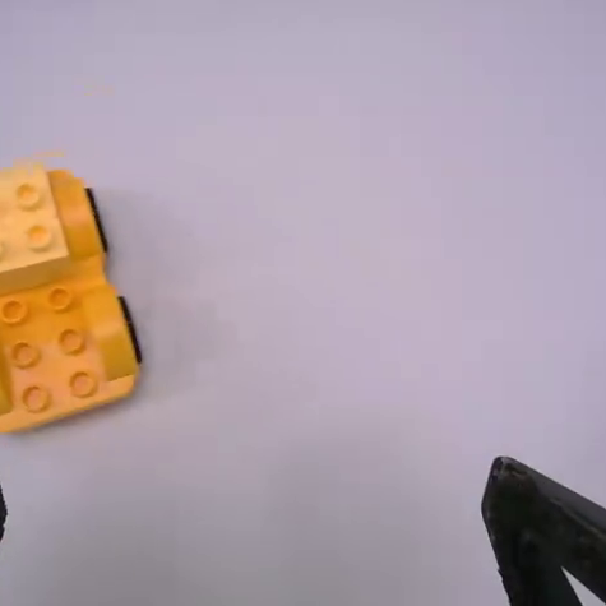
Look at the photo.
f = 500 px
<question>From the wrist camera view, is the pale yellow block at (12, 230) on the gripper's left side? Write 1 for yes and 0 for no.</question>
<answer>1</answer>
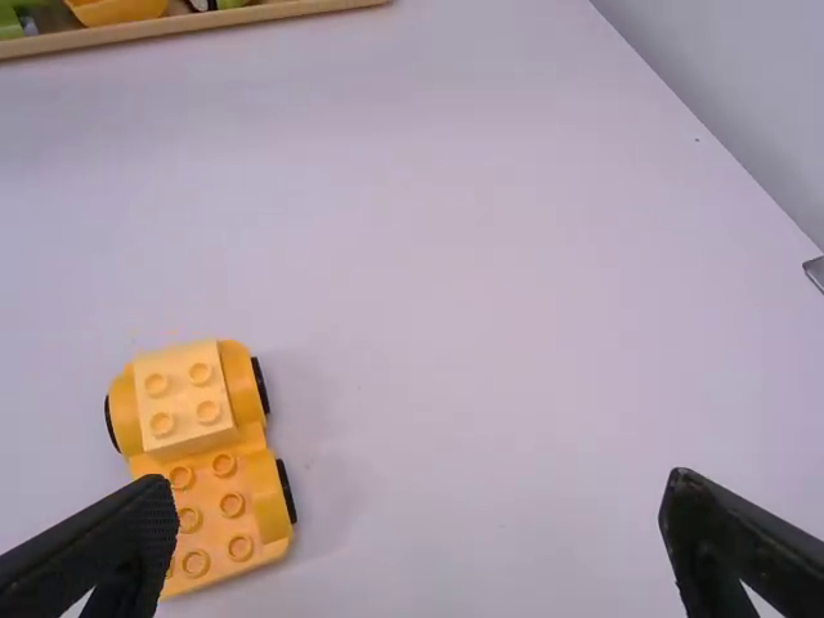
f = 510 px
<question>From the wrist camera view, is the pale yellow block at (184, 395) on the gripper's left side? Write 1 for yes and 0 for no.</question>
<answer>1</answer>
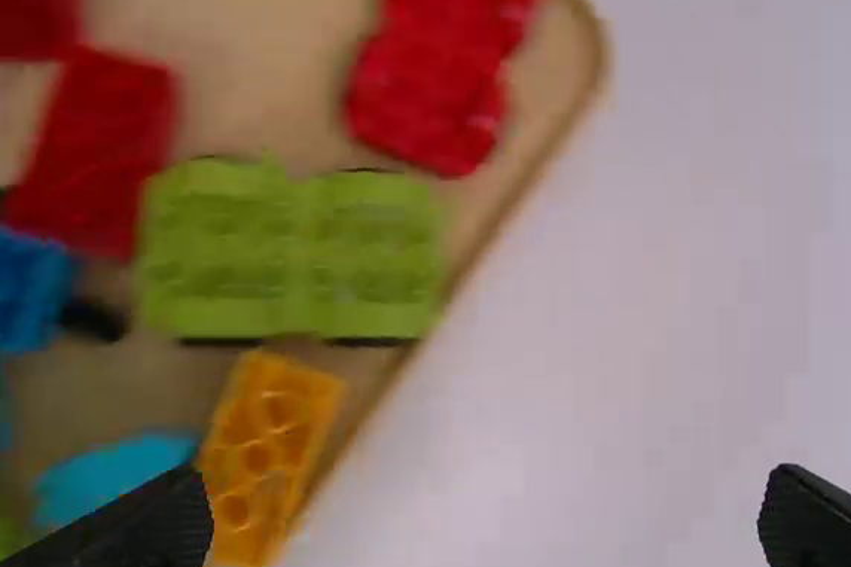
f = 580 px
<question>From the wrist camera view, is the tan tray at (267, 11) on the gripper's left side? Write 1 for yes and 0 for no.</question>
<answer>1</answer>
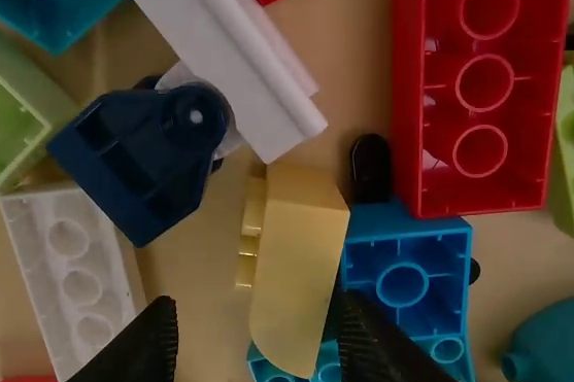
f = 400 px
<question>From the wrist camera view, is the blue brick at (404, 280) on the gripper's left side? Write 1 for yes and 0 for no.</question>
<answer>0</answer>
